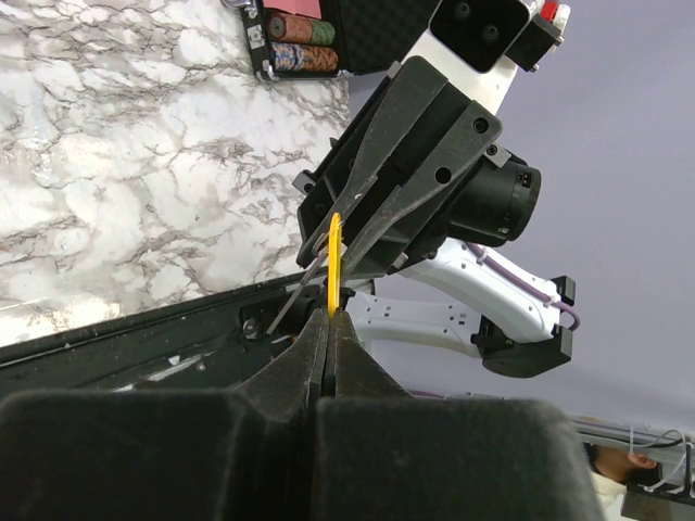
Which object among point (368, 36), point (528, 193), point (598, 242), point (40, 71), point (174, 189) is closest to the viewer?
point (528, 193)

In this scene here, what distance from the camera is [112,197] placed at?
0.47m

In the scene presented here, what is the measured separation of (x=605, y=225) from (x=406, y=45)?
0.48m

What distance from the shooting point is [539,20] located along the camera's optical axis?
0.20 metres

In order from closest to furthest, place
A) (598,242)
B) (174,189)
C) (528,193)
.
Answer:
(528,193)
(174,189)
(598,242)

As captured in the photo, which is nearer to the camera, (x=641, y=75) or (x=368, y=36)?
(x=641, y=75)

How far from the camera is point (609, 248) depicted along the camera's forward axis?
71.3cm

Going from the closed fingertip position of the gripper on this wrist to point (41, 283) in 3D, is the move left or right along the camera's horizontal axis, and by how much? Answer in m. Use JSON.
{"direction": "left", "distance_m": 0.300}

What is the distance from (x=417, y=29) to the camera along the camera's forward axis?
0.77 meters

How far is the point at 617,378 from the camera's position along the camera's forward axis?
74.0cm

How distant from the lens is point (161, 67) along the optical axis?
520 mm

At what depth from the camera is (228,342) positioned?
62.6 cm

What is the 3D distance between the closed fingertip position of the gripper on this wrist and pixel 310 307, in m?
0.54

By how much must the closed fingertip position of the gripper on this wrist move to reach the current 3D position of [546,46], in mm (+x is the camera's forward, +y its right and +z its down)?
(55, 102, -125)

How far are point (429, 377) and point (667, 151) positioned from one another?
0.60m

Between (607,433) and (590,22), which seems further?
(607,433)

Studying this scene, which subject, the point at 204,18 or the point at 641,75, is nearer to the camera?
the point at 204,18

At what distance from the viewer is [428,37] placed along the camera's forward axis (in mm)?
227

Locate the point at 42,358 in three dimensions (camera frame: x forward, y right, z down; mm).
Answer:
(420, -307, 93)

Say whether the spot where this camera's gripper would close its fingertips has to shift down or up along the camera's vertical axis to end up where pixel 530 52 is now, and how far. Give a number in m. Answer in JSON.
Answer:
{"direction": "up", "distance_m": 0.125}

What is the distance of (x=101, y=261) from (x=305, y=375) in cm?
46.3

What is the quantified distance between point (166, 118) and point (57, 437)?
1.885ft

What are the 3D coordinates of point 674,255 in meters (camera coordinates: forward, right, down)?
(0.668, 0.516, -0.016)

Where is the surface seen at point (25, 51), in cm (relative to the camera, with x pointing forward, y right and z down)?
(40.1, -30.9, -20.4)

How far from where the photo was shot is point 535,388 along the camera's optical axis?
817 millimetres

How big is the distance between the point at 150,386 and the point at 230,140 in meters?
0.35

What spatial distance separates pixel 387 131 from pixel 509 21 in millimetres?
82
